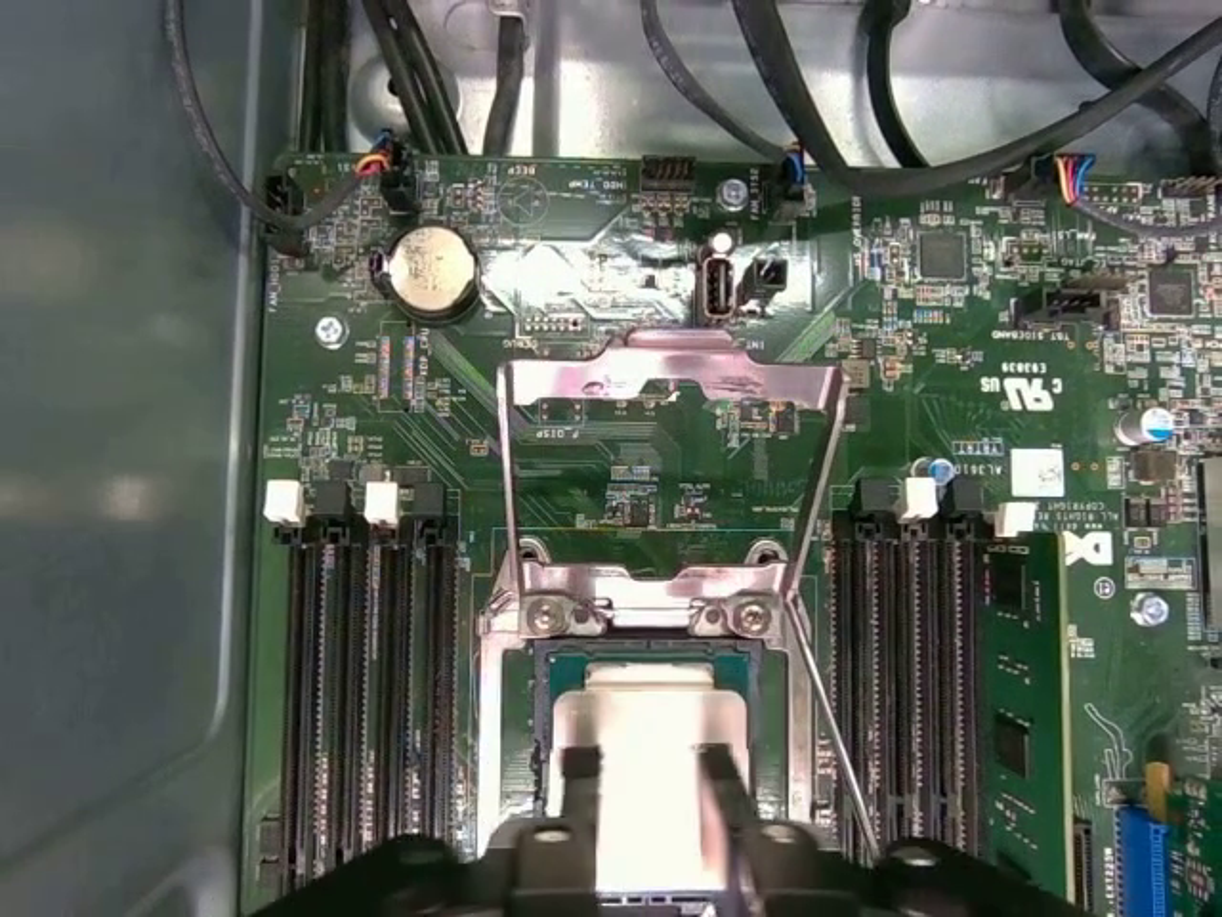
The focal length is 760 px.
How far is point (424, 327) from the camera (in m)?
0.18
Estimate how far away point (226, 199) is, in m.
0.17
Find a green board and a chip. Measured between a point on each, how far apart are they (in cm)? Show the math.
Green board: at (902, 295), depth: about 18.4 cm
Chip: at (1169, 281), depth: about 18.5 cm
Offset across the image: about 6.8 cm
Depth offset = 18.5 - 18.4 = 0.1 cm
Total distance = sqrt(offset across the image^2 + depth offset^2) = sqrt(6.8^2 + 0.1^2) = 6.8 cm
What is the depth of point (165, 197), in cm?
14.0
